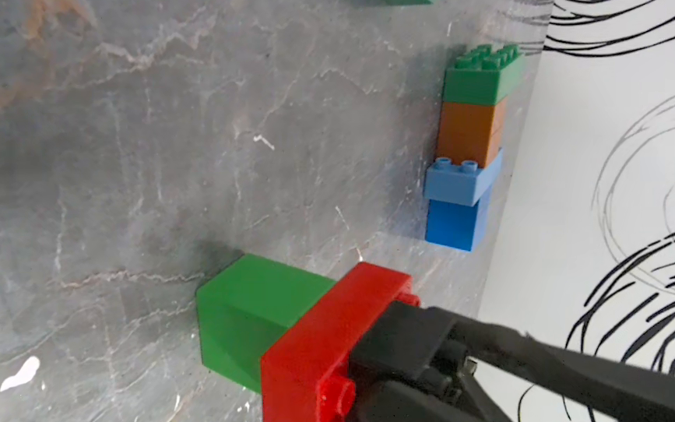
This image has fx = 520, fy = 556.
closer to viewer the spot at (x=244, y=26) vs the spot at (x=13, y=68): the spot at (x=13, y=68)
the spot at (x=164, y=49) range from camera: 14.2 cm
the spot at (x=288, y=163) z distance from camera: 21.8 cm
